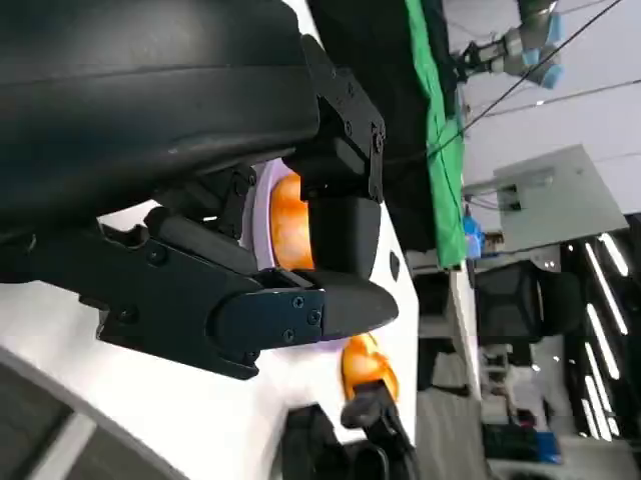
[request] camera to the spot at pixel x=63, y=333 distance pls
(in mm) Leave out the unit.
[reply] 168
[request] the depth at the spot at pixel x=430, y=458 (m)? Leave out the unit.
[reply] 3.31
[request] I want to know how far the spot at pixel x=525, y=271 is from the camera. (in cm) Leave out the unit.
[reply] 209
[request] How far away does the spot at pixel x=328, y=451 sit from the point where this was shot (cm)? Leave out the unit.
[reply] 30
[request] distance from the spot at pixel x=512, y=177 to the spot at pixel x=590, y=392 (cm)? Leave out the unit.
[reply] 481
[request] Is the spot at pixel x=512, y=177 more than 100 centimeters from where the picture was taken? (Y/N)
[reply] Y.
